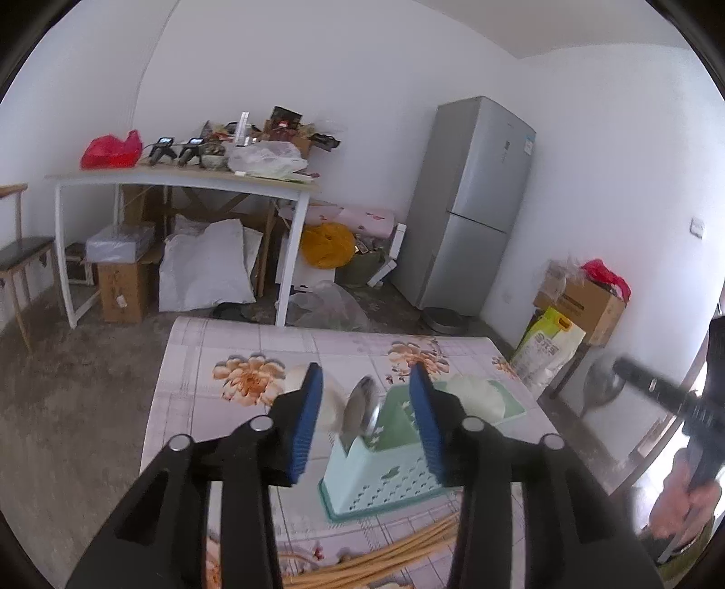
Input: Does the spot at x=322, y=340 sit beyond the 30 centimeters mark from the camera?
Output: Yes.
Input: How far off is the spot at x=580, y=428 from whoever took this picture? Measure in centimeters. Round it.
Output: 114 centimeters.
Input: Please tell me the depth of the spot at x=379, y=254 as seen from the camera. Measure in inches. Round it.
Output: 80 inches.
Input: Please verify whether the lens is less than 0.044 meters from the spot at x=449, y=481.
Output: No.
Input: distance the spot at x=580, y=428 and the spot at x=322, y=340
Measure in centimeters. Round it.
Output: 162 centimeters.
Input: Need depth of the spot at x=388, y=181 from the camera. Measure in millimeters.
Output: 2073 millimeters.
